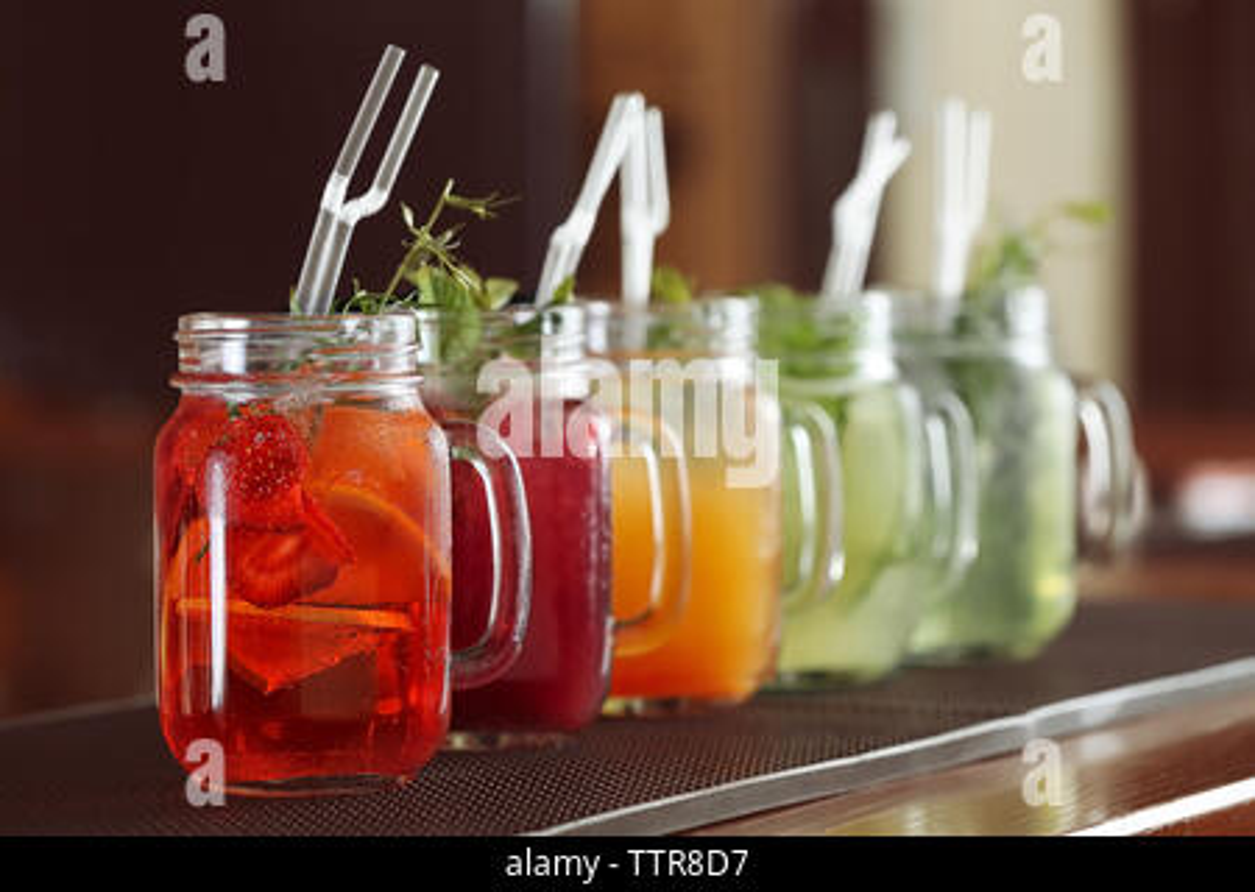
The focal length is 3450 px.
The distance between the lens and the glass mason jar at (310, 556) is 95.3 cm.
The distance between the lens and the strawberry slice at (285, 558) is 95.1 cm.
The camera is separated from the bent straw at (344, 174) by 97.6 cm.
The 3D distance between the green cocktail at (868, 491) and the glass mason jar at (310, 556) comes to 30.6 cm.
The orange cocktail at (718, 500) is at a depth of 113.4 cm.
